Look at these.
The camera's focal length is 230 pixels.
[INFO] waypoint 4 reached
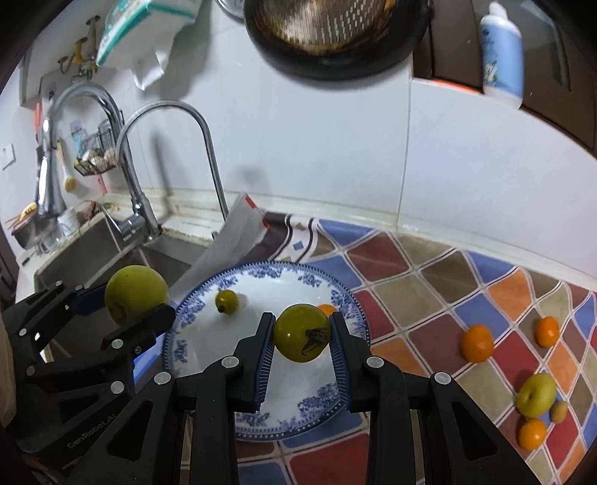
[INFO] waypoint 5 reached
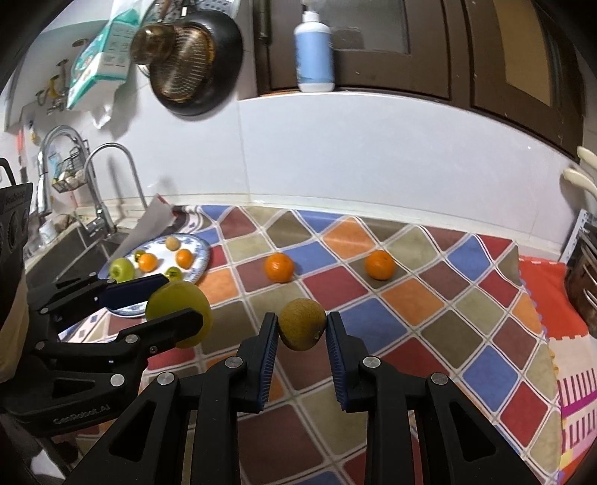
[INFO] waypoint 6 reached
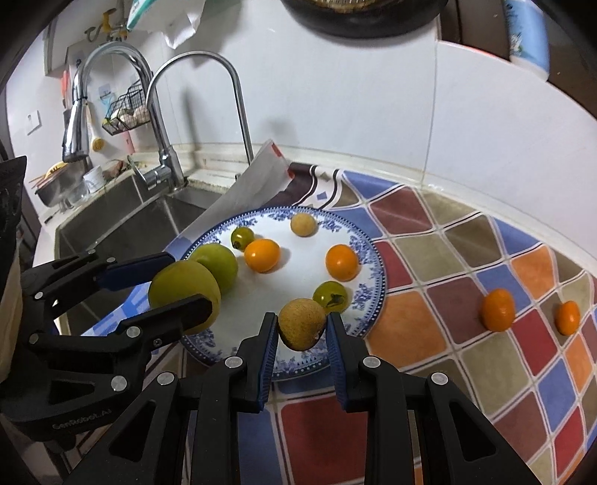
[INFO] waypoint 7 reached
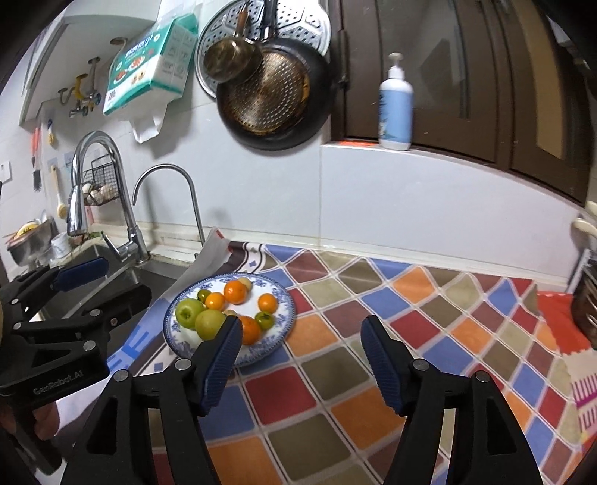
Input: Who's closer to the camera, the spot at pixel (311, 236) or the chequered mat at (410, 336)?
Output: The chequered mat at (410, 336).
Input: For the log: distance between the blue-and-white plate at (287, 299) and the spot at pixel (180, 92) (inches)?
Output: 18.8 in.
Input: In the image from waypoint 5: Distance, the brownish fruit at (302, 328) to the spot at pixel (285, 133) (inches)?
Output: 13.4 in.
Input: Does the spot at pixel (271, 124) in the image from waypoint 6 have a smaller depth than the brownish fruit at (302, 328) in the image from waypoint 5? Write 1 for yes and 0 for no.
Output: 0
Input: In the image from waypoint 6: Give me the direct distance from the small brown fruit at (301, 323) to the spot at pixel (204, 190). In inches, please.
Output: 16.7 in.
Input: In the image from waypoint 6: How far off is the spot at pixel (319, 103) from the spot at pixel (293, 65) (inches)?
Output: 2.9 in.
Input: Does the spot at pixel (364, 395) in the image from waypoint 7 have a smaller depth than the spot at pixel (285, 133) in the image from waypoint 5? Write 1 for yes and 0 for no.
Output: 1
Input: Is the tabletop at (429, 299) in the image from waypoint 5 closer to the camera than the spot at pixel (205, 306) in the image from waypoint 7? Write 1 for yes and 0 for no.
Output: 1
